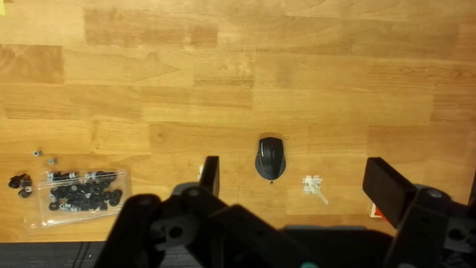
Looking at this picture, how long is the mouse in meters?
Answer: 0.10
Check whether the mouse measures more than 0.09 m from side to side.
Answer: no
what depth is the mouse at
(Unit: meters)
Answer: 0.61
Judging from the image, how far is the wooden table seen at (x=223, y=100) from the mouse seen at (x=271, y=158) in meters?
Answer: 0.17
